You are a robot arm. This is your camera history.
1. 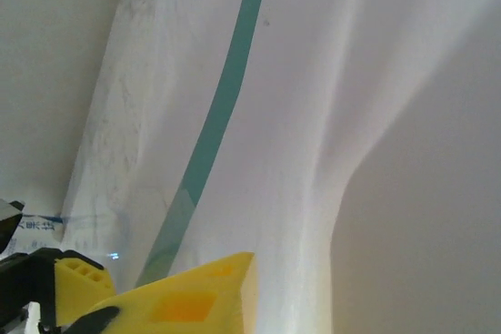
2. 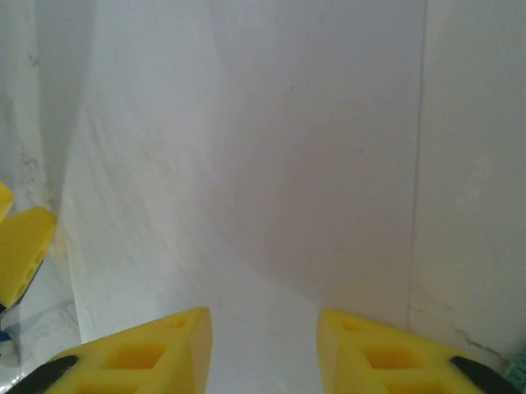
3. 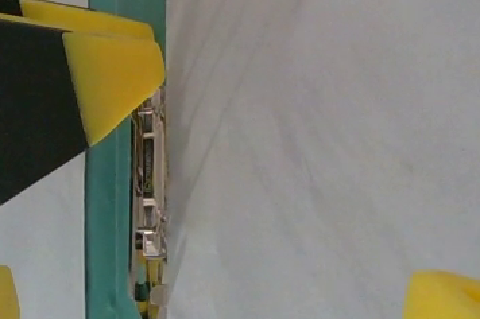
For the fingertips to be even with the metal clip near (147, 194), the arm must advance 122 mm.
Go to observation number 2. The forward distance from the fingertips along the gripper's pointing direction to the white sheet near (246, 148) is 28 mm.
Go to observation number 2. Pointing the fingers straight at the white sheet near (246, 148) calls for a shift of 6 mm to the left and 44 mm up.
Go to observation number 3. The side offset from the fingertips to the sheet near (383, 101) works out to 60 mm to the right.
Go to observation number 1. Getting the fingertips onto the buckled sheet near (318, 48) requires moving 12 mm to the right, 37 mm up and 104 mm forward.
